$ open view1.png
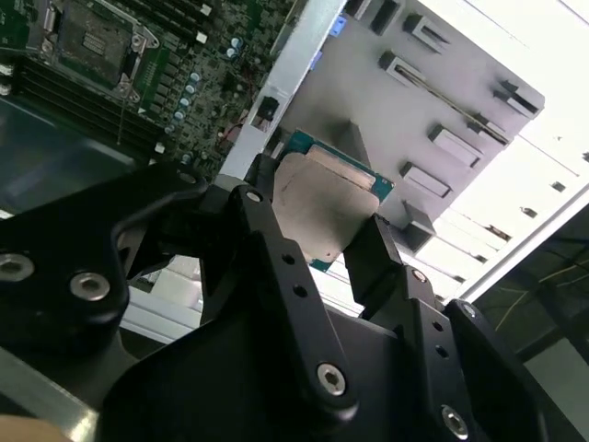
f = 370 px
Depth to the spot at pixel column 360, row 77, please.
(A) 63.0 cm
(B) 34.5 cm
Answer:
B
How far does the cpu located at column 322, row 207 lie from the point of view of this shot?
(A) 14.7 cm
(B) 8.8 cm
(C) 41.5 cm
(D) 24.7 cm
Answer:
A
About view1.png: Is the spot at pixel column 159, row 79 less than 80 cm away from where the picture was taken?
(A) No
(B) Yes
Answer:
B
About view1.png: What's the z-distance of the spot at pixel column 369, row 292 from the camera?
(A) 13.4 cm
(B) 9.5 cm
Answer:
A
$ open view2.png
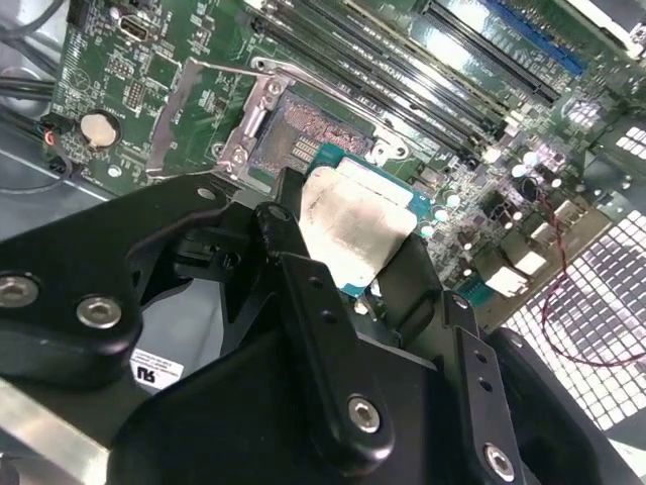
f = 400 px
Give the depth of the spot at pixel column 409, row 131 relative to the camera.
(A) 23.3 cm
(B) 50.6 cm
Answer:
A
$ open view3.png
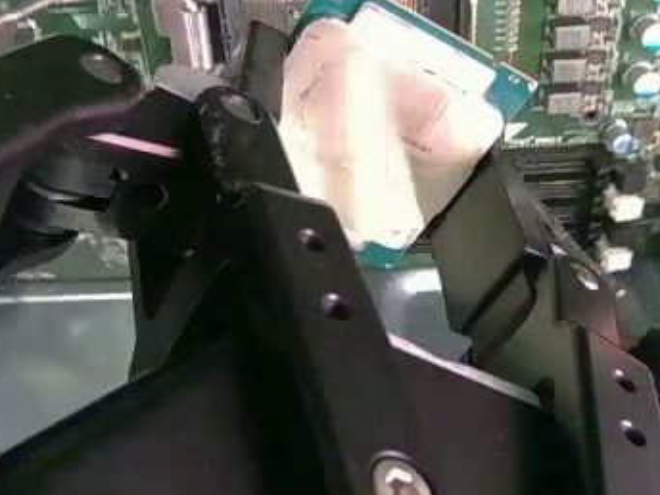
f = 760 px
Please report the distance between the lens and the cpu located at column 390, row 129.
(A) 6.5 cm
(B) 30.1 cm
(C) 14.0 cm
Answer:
C
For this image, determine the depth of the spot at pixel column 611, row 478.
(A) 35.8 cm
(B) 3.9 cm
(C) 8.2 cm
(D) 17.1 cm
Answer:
C
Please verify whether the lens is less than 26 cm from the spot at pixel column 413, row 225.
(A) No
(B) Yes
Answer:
B
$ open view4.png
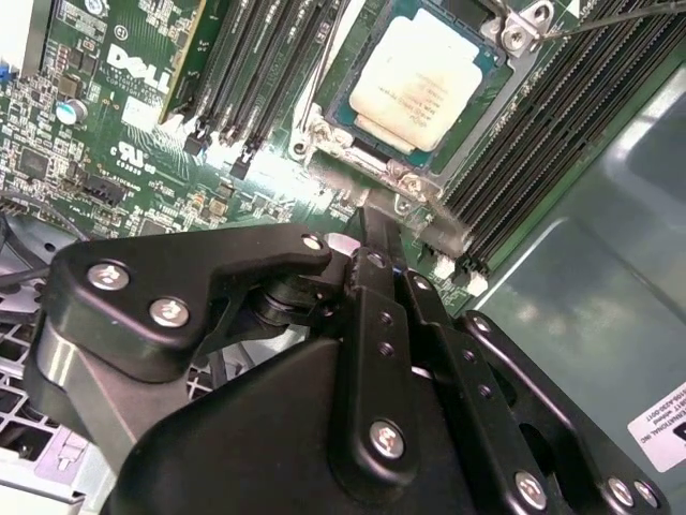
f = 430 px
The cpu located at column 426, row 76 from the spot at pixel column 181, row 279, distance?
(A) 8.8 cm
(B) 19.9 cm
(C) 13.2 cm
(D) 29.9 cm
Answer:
C
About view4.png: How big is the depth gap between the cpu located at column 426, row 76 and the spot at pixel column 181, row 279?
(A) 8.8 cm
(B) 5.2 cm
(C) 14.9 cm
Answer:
A
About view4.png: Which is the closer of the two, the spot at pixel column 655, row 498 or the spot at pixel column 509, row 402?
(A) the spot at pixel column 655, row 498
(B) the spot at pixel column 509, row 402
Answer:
A
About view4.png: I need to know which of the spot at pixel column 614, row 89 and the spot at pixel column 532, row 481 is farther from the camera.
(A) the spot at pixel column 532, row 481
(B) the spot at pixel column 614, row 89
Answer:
B
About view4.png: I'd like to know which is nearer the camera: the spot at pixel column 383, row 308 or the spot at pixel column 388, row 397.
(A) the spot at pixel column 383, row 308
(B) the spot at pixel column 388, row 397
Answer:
B
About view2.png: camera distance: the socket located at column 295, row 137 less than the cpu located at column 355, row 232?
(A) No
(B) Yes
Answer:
A
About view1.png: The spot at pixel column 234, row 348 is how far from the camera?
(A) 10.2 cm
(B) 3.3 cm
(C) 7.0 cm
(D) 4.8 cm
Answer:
C
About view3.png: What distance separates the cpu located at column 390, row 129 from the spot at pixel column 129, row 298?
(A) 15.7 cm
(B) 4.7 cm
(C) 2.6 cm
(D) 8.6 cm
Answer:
A
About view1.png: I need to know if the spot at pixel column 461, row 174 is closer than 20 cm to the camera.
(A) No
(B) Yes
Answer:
A
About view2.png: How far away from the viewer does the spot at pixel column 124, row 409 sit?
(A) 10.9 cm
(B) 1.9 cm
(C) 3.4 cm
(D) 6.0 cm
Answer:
D
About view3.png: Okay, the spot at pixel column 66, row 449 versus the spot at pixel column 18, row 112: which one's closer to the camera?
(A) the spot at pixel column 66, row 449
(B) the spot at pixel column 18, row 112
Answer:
A
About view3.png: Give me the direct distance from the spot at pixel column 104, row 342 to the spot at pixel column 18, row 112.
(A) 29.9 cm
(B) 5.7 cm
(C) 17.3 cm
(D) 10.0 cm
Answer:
C
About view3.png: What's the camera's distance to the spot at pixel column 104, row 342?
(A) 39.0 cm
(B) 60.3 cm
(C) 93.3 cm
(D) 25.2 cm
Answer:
D
